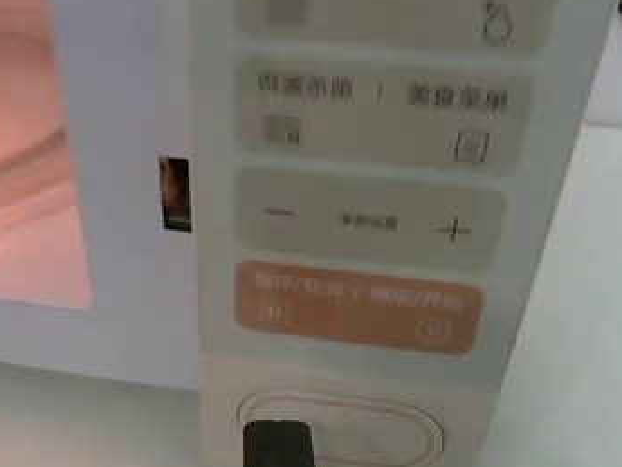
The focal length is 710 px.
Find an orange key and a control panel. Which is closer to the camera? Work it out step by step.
Orange key: pixel (359, 309), depth ≈ 17.0 cm
Control panel: pixel (377, 119), depth ≈ 14.2 cm
Comparison: 14.2 < 17.0
Closer: control panel
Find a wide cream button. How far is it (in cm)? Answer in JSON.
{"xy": [377, 435], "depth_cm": 19.4}
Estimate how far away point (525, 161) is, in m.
0.141
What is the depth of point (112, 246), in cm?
18.7
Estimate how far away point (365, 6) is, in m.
0.130
